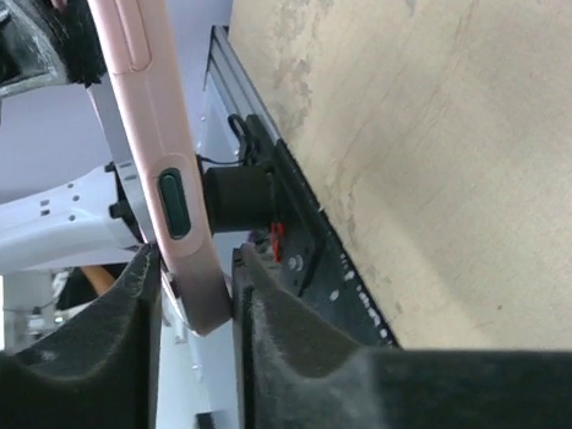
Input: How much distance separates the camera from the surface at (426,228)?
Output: 31.9 centimetres.
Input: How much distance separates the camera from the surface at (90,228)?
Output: 43.1 centimetres.
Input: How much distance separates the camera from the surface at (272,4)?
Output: 50.8 centimetres.
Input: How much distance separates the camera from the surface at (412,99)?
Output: 32.2 centimetres.
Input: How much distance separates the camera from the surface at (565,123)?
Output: 23.1 centimetres.
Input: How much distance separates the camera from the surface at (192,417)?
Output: 90.3 centimetres.
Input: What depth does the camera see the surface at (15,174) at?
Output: 73.1 centimetres.
